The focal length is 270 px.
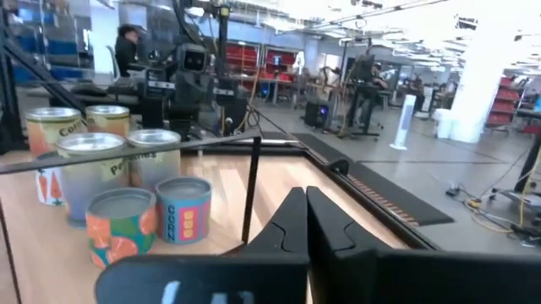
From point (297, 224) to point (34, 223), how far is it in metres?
0.38

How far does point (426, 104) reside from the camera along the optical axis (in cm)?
533.2

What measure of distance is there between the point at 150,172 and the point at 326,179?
1.454 ft

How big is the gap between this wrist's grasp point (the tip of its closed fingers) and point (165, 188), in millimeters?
259

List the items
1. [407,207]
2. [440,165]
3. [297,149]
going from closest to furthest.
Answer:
1. [297,149]
2. [407,207]
3. [440,165]

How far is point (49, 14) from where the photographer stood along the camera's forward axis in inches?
161.28

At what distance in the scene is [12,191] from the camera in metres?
0.38

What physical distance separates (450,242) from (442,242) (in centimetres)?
7.6

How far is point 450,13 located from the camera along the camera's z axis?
15.589ft

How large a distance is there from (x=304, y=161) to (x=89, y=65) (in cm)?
498.3

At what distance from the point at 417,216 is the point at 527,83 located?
170.65 inches

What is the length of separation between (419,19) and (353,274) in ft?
19.79

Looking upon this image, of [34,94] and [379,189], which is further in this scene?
[379,189]

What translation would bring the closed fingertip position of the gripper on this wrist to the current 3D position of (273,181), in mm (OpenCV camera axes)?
(-13, 42, 520)

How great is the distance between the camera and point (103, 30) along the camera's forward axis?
4319 millimetres

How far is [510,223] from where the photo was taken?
94.93 inches

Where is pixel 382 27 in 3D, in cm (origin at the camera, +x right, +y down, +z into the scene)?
(202.0, -239.9, 513.0)

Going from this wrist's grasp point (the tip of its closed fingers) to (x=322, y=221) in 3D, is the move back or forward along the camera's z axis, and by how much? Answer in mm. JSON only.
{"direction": "back", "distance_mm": 34}

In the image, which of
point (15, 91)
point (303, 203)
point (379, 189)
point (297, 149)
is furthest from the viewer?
point (379, 189)

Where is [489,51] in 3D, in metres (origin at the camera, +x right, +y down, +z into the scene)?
(3.610, -1.752, 4.579)

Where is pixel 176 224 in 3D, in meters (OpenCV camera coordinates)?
(-0.109, 0.076, 0.304)

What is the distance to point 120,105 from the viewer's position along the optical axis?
1.02 m

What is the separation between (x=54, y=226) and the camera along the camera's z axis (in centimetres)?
31.6

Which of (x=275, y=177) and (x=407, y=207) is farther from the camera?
(x=407, y=207)

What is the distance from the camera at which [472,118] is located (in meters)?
4.87

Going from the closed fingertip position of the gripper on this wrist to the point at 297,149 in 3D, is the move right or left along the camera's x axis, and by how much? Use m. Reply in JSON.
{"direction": "right", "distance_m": 0.059}

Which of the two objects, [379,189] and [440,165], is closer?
[379,189]
